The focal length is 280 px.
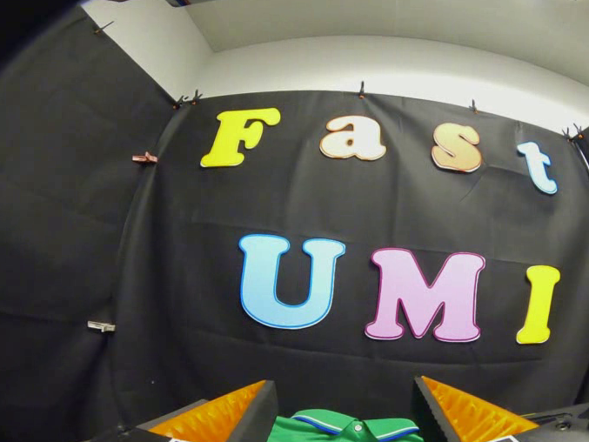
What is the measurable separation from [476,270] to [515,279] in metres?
0.153

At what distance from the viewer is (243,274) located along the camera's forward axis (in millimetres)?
819

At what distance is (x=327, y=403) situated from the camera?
0.652m

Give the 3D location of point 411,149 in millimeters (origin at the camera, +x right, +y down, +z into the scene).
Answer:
(388, -298, 900)

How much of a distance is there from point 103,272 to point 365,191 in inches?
36.41

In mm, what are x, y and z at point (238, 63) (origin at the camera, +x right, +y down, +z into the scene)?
(-340, -974, 1280)

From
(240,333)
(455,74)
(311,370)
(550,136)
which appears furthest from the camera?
(455,74)

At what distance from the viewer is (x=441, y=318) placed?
2.249 feet

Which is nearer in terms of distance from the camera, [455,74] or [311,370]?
[311,370]

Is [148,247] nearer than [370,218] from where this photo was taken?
No

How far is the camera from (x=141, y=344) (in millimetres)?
782

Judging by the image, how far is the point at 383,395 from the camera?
2.081 feet

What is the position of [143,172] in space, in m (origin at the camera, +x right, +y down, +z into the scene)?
(-0.600, -0.237, 0.999)

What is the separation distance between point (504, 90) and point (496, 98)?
0.138 metres

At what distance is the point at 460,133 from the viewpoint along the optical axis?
90.3 centimetres

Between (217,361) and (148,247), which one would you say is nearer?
(217,361)

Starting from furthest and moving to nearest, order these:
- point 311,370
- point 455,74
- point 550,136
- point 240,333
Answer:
1. point 455,74
2. point 550,136
3. point 240,333
4. point 311,370

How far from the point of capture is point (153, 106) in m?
1.014

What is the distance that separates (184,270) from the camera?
0.857m

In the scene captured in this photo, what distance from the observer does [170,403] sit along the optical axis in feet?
2.324

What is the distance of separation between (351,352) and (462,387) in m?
0.376

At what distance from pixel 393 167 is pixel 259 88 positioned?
73.8 cm

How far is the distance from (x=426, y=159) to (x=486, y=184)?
0.762ft
